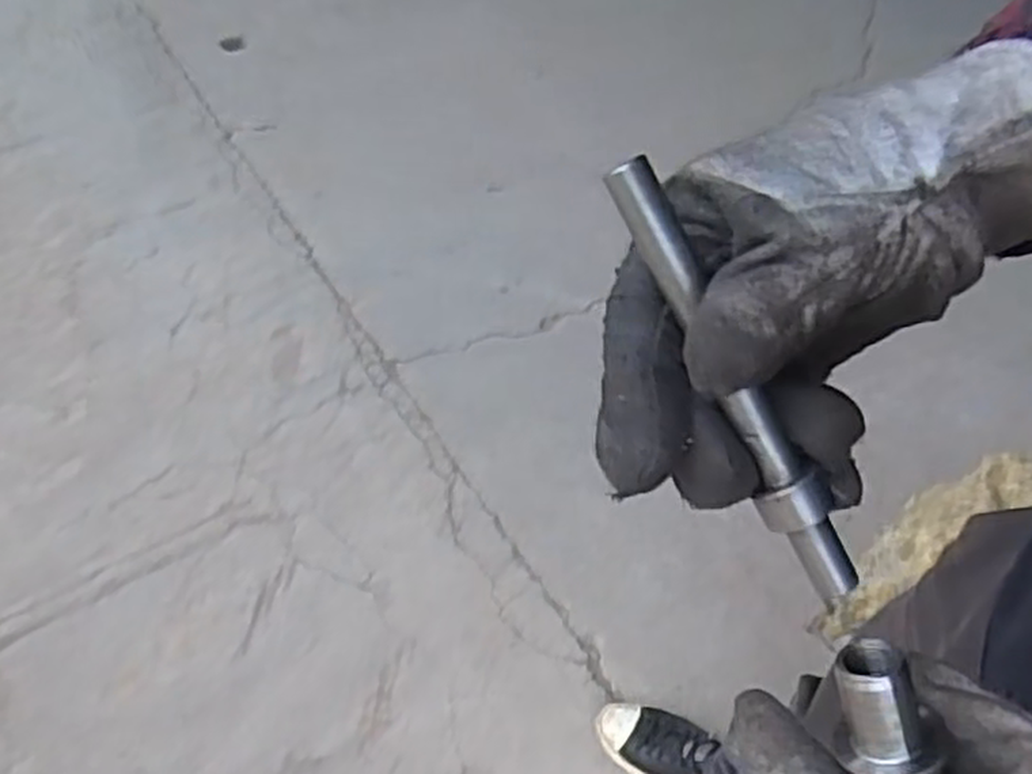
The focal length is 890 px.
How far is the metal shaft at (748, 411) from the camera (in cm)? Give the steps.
Endpoints: (624, 162), (841, 598)
Actual span ≈ 14.7 cm
Apparent span = √((841 − 624)² + (598 − 162)²) = 487 px
Distance from the camera = focal length × actual span ÷ apparent span = 890 × 14.7 ÷ 487 = 26.9 cm
